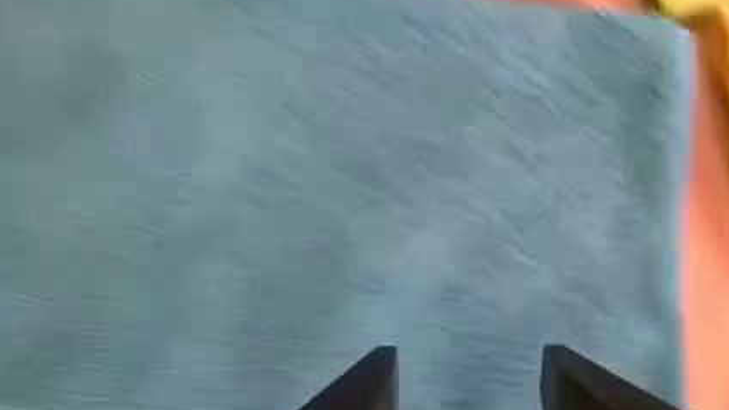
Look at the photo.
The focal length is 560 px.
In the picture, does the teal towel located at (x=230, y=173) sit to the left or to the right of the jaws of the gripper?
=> Left.
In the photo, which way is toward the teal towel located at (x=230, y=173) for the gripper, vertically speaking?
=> Up.
